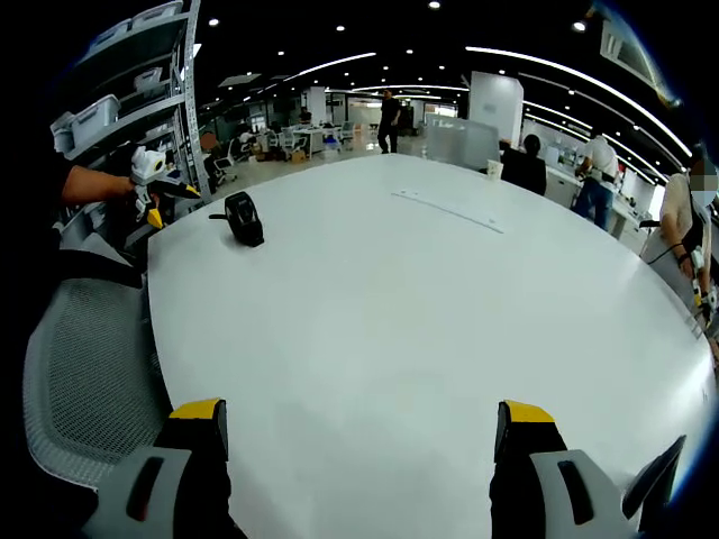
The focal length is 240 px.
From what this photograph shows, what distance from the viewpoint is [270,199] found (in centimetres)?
55.0

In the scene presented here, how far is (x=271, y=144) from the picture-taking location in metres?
4.36

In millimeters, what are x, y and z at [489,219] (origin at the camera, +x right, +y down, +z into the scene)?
(281, -148, 465)

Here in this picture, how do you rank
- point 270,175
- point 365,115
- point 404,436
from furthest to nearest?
point 365,115 → point 270,175 → point 404,436

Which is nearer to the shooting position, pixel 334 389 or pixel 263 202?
pixel 334 389

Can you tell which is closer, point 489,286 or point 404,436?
point 404,436

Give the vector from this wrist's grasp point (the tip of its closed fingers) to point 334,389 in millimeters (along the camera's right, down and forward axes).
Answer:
(-30, 30, 71)

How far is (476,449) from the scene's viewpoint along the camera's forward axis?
0.15 m

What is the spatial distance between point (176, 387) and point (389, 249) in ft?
1.12

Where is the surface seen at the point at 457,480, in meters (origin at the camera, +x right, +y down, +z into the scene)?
(0.074, 0.153, 0.129)

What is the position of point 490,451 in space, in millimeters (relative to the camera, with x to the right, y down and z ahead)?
(107, 141, 143)

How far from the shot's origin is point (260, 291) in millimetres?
293

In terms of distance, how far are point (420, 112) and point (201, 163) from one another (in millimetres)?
6087

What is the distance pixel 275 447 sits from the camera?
0.15 m

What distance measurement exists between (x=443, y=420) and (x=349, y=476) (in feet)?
0.30

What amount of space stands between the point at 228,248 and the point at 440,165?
33.53 inches

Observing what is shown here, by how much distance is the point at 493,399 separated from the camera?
0.18m

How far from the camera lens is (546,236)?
0.43 m

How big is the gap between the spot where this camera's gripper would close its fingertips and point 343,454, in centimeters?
7.8

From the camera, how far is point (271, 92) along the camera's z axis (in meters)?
4.30

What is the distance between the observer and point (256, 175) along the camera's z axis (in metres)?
3.64

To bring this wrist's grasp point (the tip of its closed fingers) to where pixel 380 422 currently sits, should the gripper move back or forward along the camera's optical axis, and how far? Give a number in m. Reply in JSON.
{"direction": "forward", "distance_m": 0.048}

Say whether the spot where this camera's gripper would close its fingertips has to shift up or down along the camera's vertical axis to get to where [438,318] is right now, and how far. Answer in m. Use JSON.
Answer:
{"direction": "up", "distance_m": 0.024}

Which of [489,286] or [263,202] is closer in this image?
[489,286]

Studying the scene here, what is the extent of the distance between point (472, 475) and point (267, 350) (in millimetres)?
225

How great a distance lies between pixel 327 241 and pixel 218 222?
1.007 feet

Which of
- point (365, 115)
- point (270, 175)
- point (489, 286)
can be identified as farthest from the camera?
point (365, 115)
